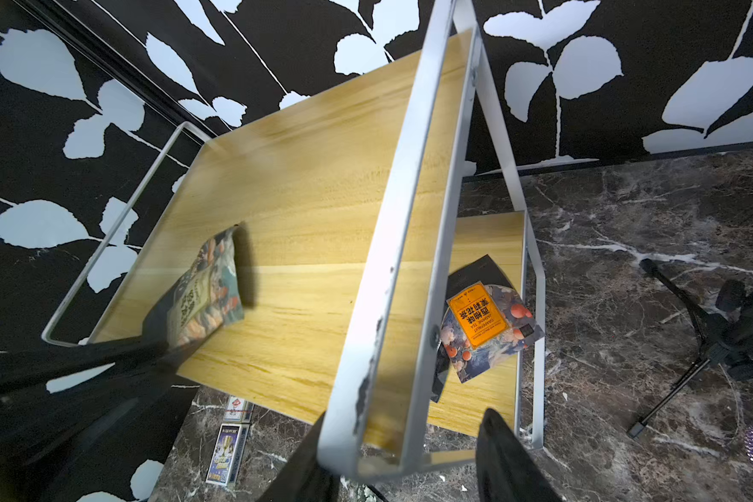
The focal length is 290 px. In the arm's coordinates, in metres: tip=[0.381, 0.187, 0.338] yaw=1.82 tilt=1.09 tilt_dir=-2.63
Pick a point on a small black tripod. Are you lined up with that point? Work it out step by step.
Small black tripod: at (732, 341)
Going straight down, the gripper lands at: (407, 419)
Gap right in the picture ≈ 0.186 m
Gap up in the picture ≈ 0.065 m
Picture right, in the arm's axes = (cos(yaw), sin(yaw)) = (cos(1.82), sin(1.82)) = (-0.247, 0.969)
Picture up, in the arm's axes = (-sin(yaw), cos(yaw)) = (-0.969, -0.247)
Move = gap right · picture right + gap up · picture up = 0.186 · (-0.247, 0.969) + 0.065 · (-0.969, -0.247) = (-0.109, 0.164) m
Target = tip + move = (0.381, 0.187) + (-0.109, 0.164) = (0.272, 0.351) m
Length of the move = √((-0.109)² + 0.164²) = 0.197 m
Lined up (within 0.02 m)? 0.197 ≥ 0.02, so no
